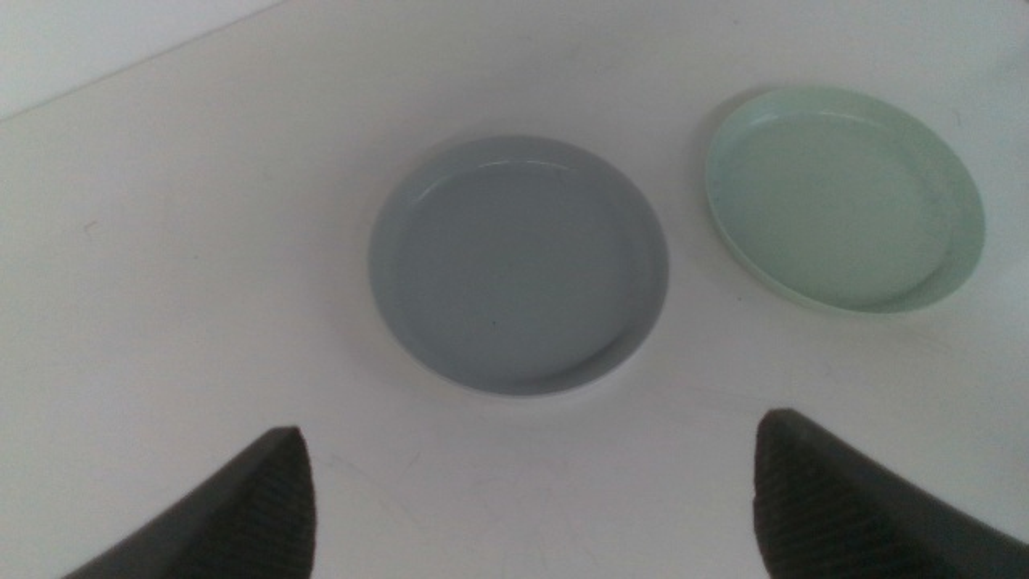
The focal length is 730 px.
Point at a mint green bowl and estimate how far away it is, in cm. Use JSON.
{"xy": [844, 190], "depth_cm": 53.2}
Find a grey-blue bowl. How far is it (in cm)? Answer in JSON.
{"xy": [518, 264], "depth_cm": 49.1}
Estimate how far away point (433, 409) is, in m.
0.433
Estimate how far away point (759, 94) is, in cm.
59.4
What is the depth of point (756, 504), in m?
0.118
